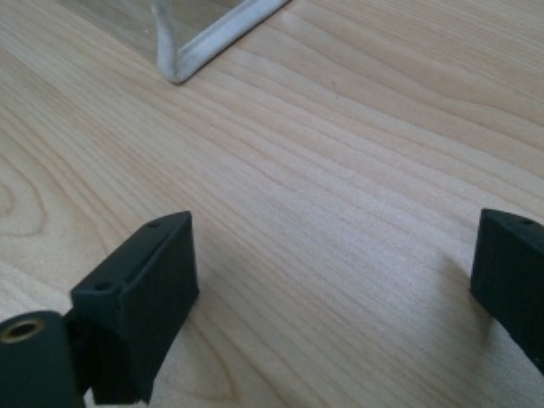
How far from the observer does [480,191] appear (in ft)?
0.368

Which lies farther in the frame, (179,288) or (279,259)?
(279,259)

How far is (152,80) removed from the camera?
146 mm

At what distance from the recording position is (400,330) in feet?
0.309

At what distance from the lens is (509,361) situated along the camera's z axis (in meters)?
0.088

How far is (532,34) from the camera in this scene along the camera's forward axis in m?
0.146

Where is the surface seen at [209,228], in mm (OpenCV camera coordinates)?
(-18, 7, 113)

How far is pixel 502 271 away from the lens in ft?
0.240

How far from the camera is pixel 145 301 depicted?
66mm

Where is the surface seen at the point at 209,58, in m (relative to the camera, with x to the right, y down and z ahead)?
(-0.024, -0.058, 0.149)

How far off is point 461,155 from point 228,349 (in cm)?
9.5

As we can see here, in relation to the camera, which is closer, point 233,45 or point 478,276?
point 478,276

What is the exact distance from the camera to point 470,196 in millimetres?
111

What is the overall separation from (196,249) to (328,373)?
0.165ft

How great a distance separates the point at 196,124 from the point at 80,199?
0.044 meters

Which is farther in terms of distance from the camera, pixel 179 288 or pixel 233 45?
pixel 233 45

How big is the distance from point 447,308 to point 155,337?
0.241 feet
